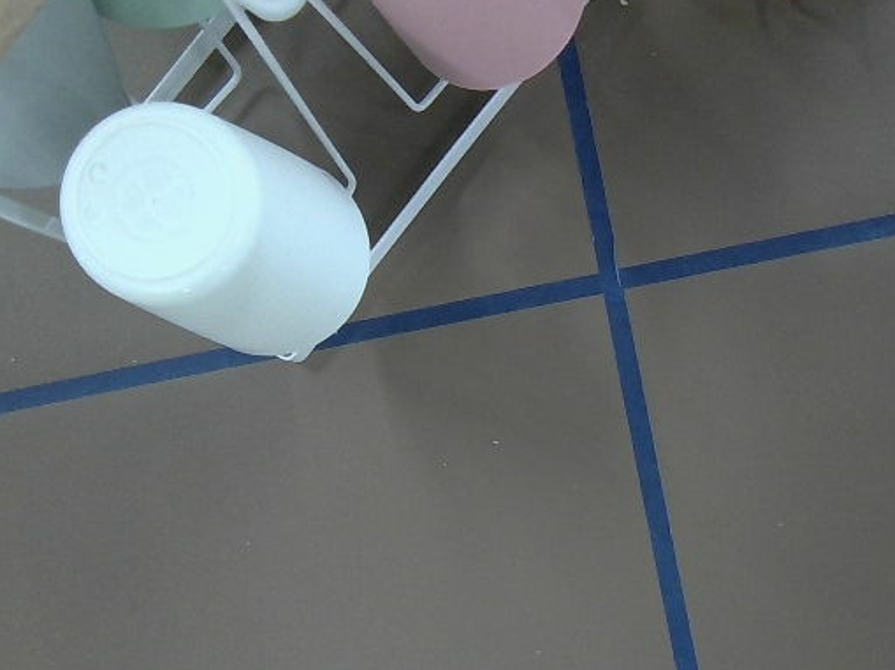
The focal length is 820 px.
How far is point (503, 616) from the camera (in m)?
0.38
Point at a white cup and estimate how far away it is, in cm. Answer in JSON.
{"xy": [196, 218], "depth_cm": 22.3}
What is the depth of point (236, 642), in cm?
38.7
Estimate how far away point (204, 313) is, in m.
0.24
